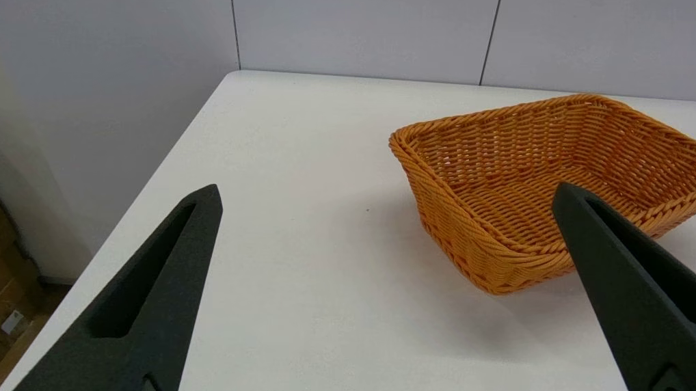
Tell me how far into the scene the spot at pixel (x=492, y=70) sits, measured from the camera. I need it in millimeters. Somewhere near 708 millimeters.
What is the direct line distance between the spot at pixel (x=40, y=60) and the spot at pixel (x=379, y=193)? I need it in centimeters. I get 65 centimeters.
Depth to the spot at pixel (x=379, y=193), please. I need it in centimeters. 49 centimeters from the camera.
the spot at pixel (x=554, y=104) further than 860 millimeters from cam no
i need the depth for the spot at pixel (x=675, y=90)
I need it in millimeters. Somewhere near 711 millimeters.
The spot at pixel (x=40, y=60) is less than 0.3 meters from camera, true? no
